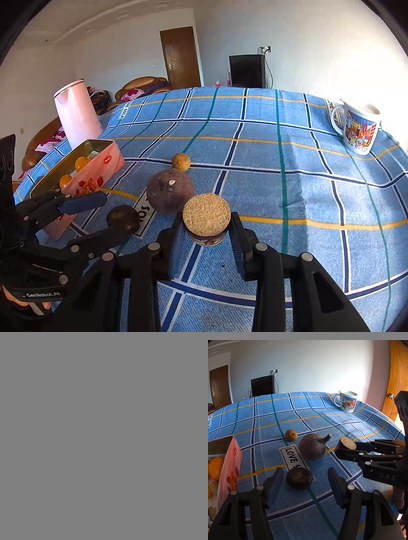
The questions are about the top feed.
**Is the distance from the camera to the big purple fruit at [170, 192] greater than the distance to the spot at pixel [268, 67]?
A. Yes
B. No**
B.

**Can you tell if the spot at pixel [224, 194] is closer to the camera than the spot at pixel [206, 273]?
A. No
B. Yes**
A.

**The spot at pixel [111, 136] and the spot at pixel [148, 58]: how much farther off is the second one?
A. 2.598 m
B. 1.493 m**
A.

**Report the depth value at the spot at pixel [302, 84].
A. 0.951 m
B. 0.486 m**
A.

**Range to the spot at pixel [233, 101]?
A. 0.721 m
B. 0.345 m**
B.

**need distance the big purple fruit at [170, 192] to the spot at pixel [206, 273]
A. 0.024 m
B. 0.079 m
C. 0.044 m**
B.

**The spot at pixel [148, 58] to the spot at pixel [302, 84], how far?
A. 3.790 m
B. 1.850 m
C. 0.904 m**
A.

